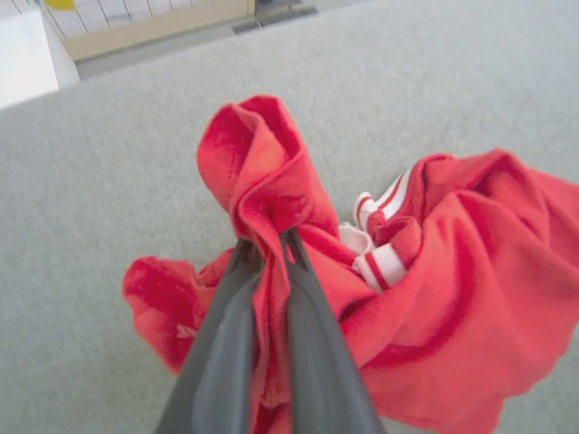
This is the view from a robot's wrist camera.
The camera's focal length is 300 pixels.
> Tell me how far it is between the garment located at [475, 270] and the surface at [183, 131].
222 millimetres.
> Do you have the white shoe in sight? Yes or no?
No.
